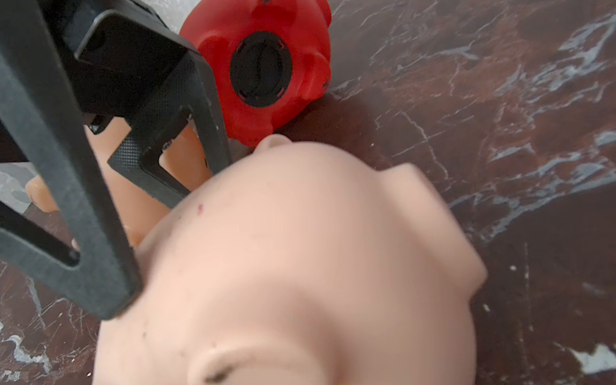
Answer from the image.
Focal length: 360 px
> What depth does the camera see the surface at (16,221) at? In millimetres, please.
Around 83 millimetres
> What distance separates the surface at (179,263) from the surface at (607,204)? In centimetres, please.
Around 16.1 centimetres
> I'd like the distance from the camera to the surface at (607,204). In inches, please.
Around 6.2 inches
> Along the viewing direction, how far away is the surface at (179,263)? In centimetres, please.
Around 8.1 centimetres
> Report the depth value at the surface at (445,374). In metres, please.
Around 0.086 metres
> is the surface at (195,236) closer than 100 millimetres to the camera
Yes
